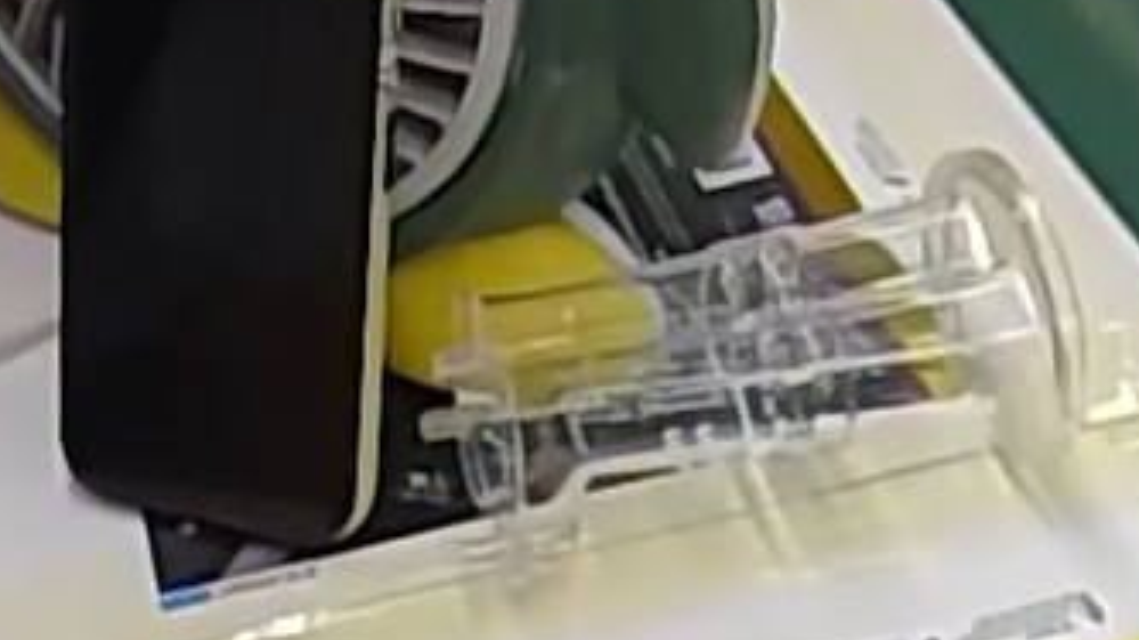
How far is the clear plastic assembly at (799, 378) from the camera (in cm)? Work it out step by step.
Edge pixels: (443, 391), (1078, 310)
Real size ~ 14.2 cm
Size in pixels = sqrt((1078 - 443)**2 + (391 - 310)**2) = 640 px
Focal length ~ 2230 px
Distance from the camera = focal length * real size / size in pixels = 2230 * 14.2 / 640 = 49.5 cm
